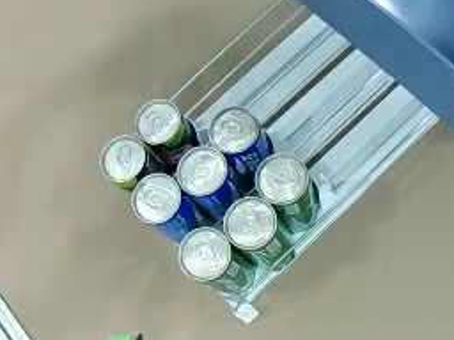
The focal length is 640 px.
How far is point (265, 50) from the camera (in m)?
0.813
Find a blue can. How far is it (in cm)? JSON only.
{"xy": [160, 204], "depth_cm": 61.7}
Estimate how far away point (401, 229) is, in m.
0.728
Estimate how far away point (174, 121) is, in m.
0.662
